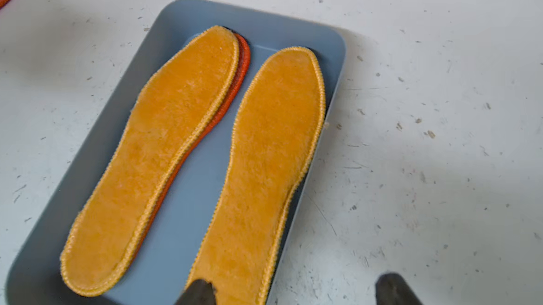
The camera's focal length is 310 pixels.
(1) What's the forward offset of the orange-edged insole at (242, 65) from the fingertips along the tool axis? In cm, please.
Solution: 23.0
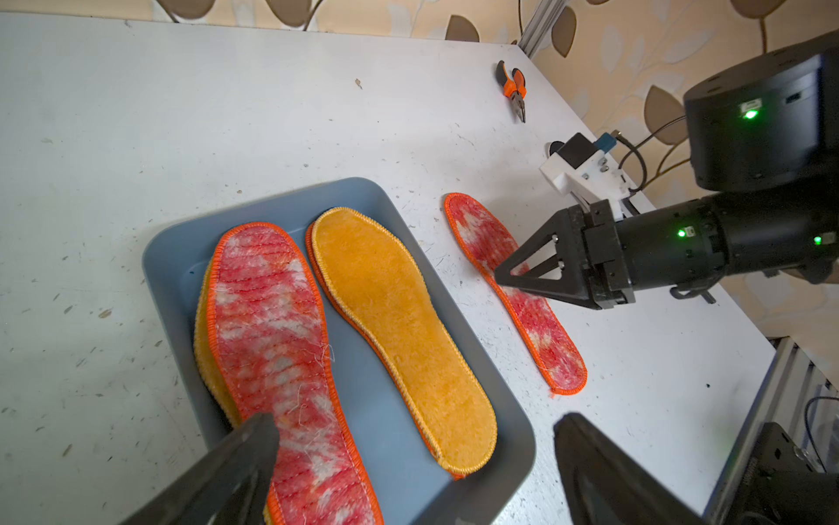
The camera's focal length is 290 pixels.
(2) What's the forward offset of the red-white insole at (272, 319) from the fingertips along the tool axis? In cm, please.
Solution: 10.7
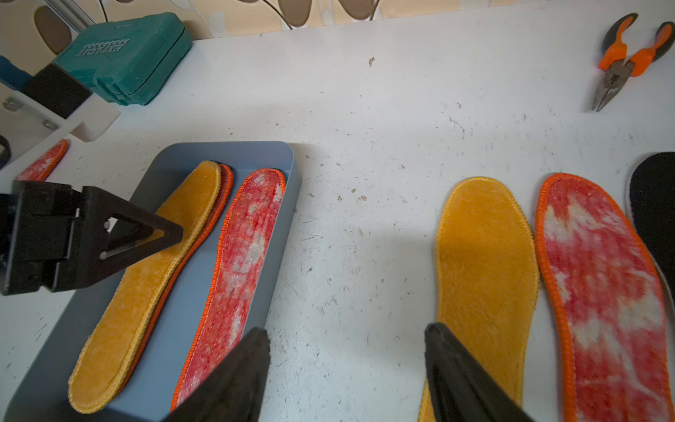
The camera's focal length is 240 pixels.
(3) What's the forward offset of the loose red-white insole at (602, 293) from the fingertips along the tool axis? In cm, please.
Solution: 6.8
